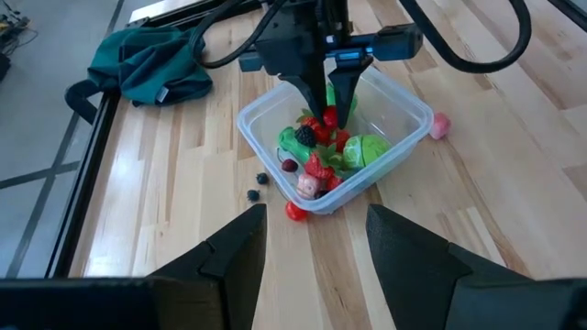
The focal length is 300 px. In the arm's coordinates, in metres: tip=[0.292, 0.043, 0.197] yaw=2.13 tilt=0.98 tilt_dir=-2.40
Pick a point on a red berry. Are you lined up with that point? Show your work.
Red berry: pixel (288, 165)
Going straight down, the gripper lands at: (365, 311)
Offset right in the picture ~ -0.071 m
Offset up in the picture ~ 0.162 m
Picture right, in the arm's axes = (cos(yaw), sin(yaw)) = (cos(2.13), sin(2.13)) = (-0.531, 0.848)
Picture up, in the arm's axes = (-sin(yaw), cos(yaw)) = (-0.848, -0.531)
Move = offset right * picture right + offset up * picture up = -0.071 * (-0.531, 0.848) + 0.162 * (-0.848, -0.531) = (-0.100, -0.146) m
Target = tip + move = (0.292, 0.043) + (-0.100, -0.146) = (0.192, -0.103) m
Distance to move = sqrt((-0.100)**2 + (-0.146)**2) = 0.177 m
Lined up (within 0.02 m)? 0.177 >= 0.02, so no
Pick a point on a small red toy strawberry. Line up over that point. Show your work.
Small red toy strawberry: pixel (339, 137)
Going straight down, the gripper lands at: (365, 311)
Offset right in the picture ~ -0.004 m
Offset up in the picture ~ 0.182 m
Picture right, in the arm's axes = (cos(yaw), sin(yaw)) = (cos(2.13), sin(2.13)) = (-0.531, 0.848)
Picture up, in the arm's axes = (-sin(yaw), cos(yaw)) = (-0.848, -0.531)
Move = offset right * picture right + offset up * picture up = -0.004 * (-0.531, 0.848) + 0.182 * (-0.848, -0.531) = (-0.152, -0.100) m
Target = tip + move = (0.292, 0.043) + (-0.152, -0.100) = (0.140, -0.057) m
Distance to move = sqrt((-0.152)**2 + (-0.100)**2) = 0.182 m
Lined up already (within 0.02 m)? 0.182 >= 0.02, so no
